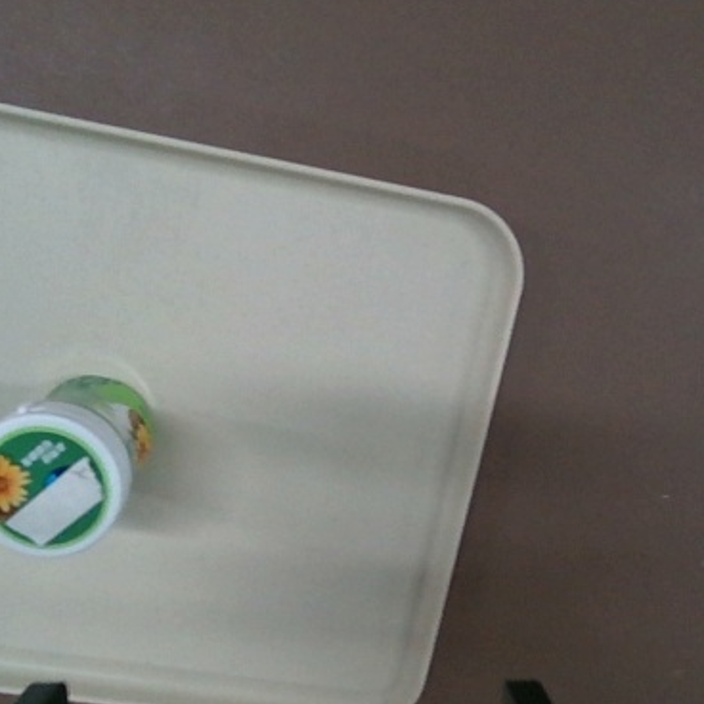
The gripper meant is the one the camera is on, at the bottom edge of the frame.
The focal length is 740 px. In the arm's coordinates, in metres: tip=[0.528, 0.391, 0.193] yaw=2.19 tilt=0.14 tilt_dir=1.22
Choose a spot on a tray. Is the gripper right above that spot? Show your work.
Tray: at (291, 414)
Going straight down, the gripper lands at: (284, 446)
Gap right in the picture ≈ 0.004 m
Gap up in the picture ≈ 0.016 m
Picture right, in the arm's axes = (cos(yaw), sin(yaw)) = (cos(2.19), sin(2.19)) = (-0.580, 0.814)
Picture up, in the arm's axes = (-sin(yaw), cos(yaw)) = (-0.814, -0.580)
Move = gap right · picture right + gap up · picture up = 0.004 · (-0.580, 0.814) + 0.016 · (-0.814, -0.580) = (-0.015, -0.006) m
New position = tip + move = (0.528, 0.391) + (-0.015, -0.006) = (0.513, 0.385) m
Length of the move = √((-0.015)² + (-0.006)²) = 0.016 m
Lined up (within 0.02 m)? 0.016 < 0.02, so yes
